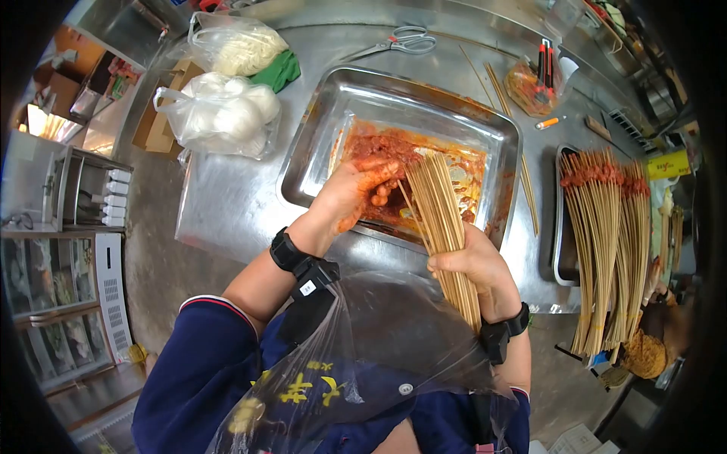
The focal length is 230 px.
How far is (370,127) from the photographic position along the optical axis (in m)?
0.400

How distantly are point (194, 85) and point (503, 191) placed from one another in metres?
0.600

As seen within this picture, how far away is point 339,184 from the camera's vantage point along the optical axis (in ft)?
0.870

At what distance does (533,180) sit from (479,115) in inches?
6.83

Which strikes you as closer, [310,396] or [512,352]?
[310,396]

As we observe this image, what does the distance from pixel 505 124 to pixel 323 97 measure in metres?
0.355

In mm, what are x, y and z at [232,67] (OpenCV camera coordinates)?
(-272, -346, 376)

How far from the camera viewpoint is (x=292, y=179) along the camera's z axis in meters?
0.380

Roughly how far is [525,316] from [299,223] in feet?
1.040

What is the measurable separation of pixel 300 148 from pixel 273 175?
87mm

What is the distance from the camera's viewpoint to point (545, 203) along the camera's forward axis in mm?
362

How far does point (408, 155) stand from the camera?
0.364m

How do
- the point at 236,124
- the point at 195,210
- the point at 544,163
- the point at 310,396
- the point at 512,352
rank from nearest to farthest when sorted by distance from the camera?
the point at 310,396
the point at 512,352
the point at 236,124
the point at 544,163
the point at 195,210

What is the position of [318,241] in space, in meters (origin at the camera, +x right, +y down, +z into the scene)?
(-0.045, 0.020, 0.280)

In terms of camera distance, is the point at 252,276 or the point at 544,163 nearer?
the point at 252,276

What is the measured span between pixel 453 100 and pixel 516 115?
6.88 inches

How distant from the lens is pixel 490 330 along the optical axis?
22.5cm

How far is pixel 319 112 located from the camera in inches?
15.28

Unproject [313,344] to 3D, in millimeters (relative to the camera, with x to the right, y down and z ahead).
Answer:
(-34, 98, 172)

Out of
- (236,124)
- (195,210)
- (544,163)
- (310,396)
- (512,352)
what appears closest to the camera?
(310,396)

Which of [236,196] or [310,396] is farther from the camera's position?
[236,196]

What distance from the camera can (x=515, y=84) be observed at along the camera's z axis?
33.5cm

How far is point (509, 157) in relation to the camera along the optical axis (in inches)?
13.74
